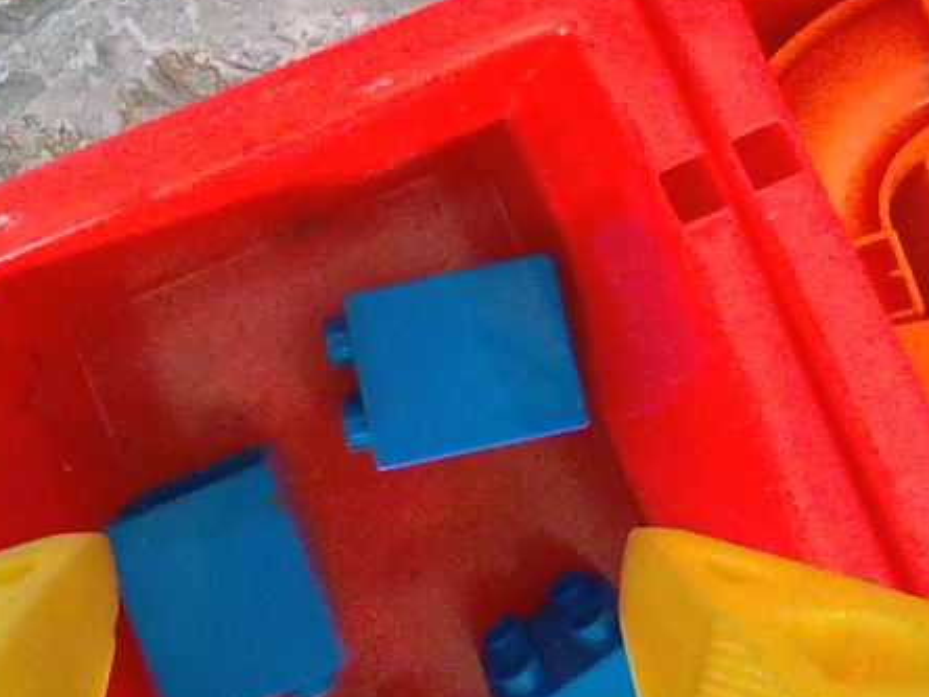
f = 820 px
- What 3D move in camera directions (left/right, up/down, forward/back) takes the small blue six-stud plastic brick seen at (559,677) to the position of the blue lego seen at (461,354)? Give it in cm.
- left by 1.7 centimetres, then up by 5.7 centimetres, then forward by 0.2 centimetres
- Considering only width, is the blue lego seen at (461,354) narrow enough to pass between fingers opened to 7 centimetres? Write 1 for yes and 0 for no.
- 1
